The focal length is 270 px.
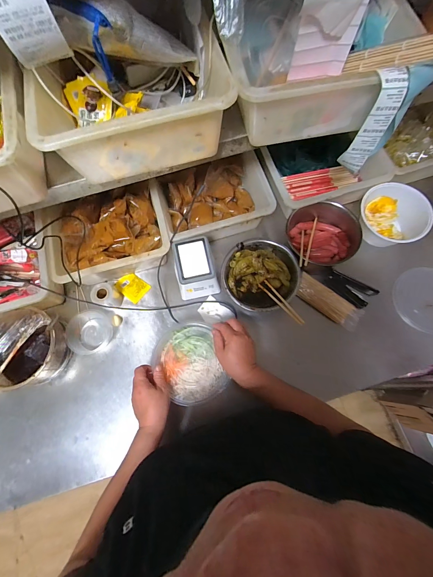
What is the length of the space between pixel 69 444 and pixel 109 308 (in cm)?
31.1

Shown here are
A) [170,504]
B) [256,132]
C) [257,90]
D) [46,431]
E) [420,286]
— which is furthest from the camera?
[420,286]

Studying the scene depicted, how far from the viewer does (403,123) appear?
766mm

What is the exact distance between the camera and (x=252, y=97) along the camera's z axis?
356mm

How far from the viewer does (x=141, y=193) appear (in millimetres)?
662

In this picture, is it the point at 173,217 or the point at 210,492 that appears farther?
the point at 173,217

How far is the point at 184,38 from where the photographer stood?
1.613 ft

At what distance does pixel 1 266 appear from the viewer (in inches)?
28.00

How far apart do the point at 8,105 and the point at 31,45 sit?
116 millimetres

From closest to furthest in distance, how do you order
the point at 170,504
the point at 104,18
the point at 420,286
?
the point at 104,18 → the point at 170,504 → the point at 420,286

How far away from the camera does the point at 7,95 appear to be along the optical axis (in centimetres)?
36.8

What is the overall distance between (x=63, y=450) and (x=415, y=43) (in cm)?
92.8

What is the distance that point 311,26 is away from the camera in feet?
1.12

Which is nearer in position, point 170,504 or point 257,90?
point 257,90

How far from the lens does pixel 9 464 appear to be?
0.59 meters

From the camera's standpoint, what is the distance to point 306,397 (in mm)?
486

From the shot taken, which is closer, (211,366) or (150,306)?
(211,366)

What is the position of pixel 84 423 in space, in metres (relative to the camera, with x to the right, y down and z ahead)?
(-0.302, 0.307, 0.613)

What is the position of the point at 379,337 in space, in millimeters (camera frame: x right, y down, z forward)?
(644, 193, 1060)

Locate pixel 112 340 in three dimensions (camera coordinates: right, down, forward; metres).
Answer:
(-0.256, 0.128, 0.659)

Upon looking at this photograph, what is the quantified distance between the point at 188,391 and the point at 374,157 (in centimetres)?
72.3

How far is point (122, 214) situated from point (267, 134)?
0.39 metres

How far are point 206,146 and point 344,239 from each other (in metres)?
0.43
